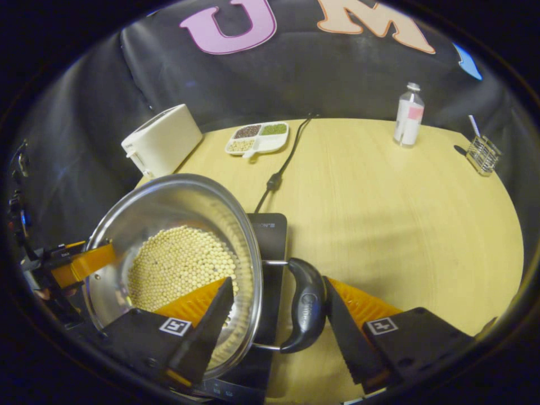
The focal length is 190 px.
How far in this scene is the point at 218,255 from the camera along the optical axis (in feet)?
0.66

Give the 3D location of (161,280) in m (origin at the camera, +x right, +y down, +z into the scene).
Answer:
(-0.152, 0.121, 0.194)

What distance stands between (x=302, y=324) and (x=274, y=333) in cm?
6.1

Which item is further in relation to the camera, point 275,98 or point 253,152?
point 275,98

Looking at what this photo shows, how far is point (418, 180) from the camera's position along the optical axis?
27.0 centimetres

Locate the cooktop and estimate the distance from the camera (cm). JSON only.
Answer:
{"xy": [269, 230], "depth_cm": 20.1}

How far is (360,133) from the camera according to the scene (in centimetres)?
40.0

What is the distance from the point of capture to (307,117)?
0.50m

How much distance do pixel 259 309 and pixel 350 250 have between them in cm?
17.0

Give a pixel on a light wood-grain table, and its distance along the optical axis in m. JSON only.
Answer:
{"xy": [395, 214], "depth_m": 0.239}

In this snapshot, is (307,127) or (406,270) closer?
(406,270)

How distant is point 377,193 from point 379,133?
259 mm

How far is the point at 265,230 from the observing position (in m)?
0.20

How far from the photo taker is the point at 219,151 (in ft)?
1.41

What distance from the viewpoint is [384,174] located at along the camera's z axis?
29.6 centimetres

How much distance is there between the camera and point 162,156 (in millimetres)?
340

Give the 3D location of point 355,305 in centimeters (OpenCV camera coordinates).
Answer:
(5.4, 7.4, 8.7)

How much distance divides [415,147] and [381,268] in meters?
0.38

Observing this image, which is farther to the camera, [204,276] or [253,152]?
[253,152]
